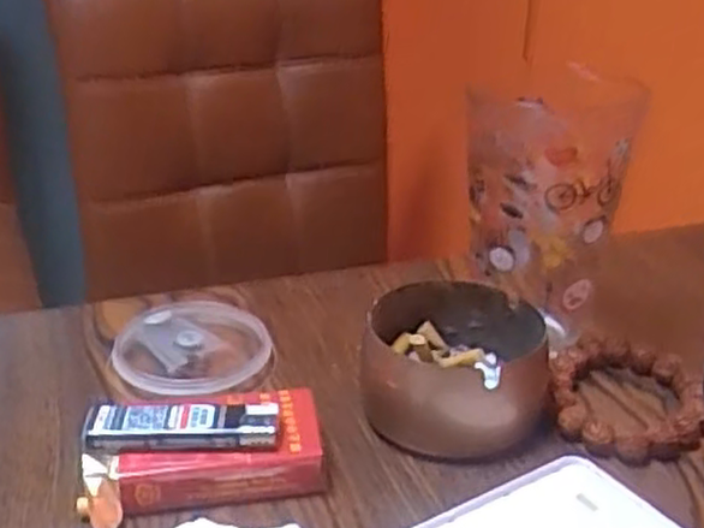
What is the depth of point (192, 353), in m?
0.464
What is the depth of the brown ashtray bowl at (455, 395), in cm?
43.4
